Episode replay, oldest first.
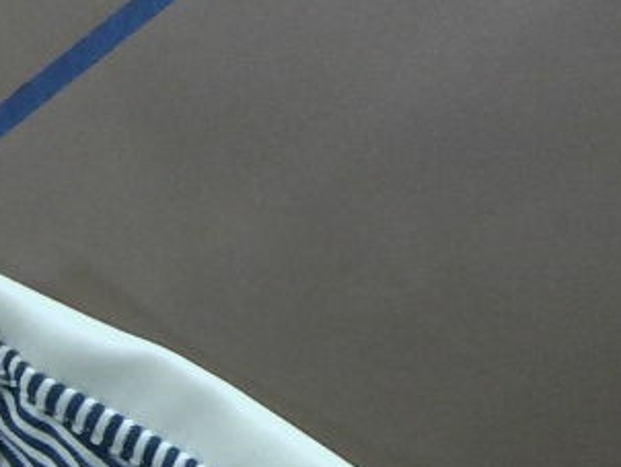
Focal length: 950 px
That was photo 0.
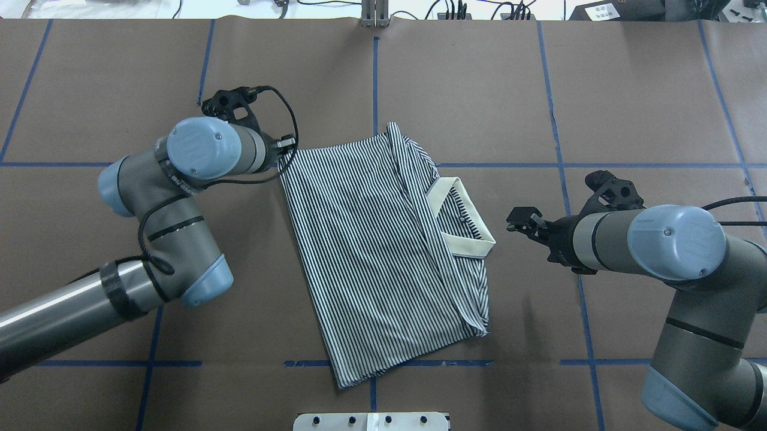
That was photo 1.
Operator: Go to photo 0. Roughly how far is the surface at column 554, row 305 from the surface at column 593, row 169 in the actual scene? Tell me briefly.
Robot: About 1.5 inches.
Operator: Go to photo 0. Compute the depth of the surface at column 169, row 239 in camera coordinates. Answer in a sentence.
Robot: The camera is 11.3 inches from the surface at column 169, row 239.
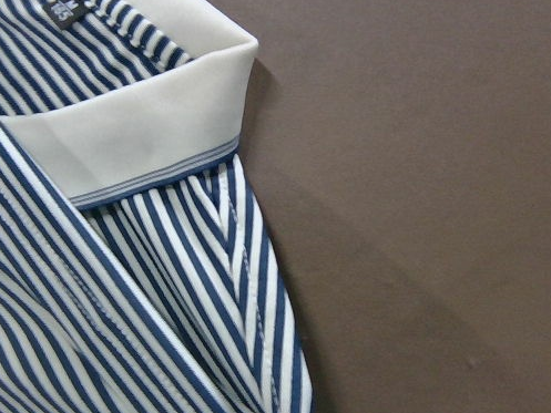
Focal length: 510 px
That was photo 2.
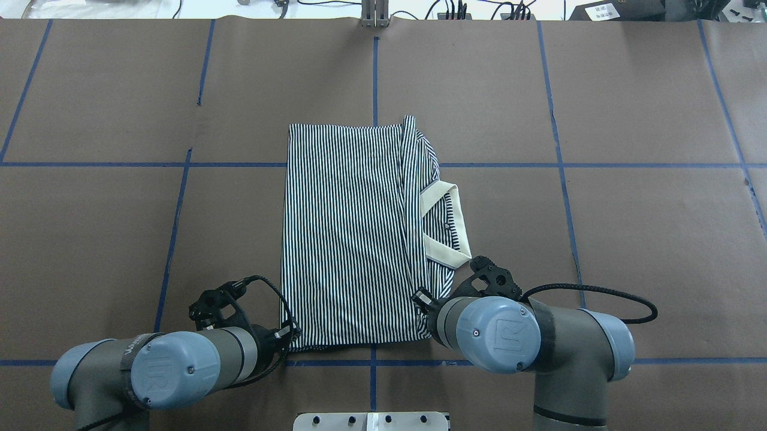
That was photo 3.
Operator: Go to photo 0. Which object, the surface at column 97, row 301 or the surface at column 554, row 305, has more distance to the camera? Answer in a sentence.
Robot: It would be the surface at column 97, row 301.
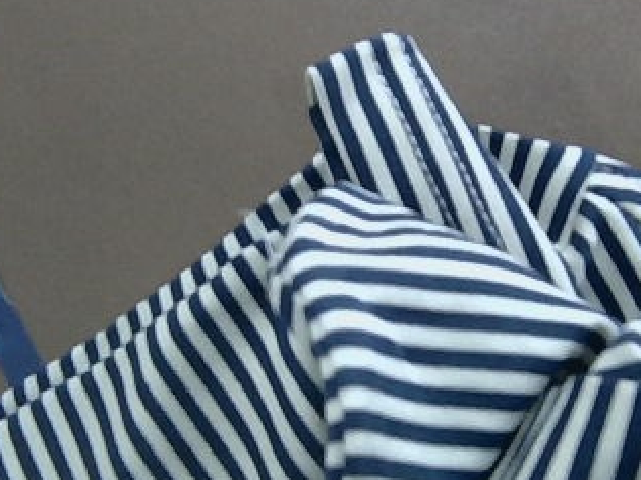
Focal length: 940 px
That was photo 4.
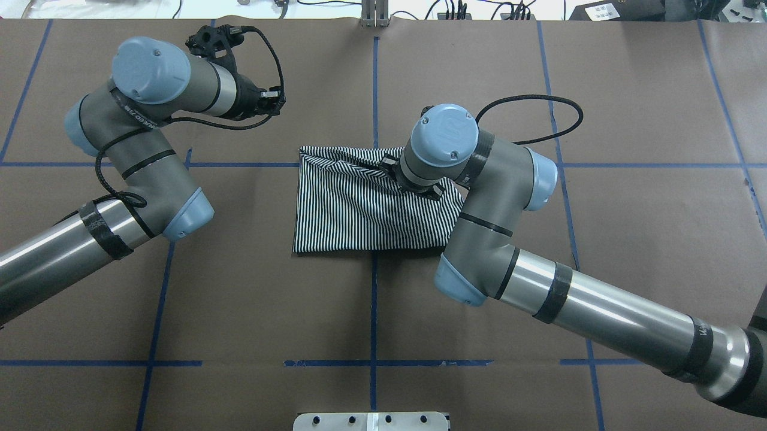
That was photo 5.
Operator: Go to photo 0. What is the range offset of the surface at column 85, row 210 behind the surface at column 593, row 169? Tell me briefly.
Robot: 2.2 inches behind.
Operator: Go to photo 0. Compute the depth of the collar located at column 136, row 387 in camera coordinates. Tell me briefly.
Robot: About 10.7 inches from the camera.
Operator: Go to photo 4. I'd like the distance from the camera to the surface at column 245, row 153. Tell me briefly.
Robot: Depth: 8.5 inches.
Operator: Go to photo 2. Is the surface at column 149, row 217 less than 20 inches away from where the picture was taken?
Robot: yes
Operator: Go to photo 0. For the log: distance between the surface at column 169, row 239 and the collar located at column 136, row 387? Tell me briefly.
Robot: 1.7 inches or so.
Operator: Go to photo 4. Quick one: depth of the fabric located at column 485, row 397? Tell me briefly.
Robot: About 6.1 inches from the camera.
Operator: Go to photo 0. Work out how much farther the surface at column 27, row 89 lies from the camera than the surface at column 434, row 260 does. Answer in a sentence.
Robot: The surface at column 27, row 89 sits 2.2 inches further back.
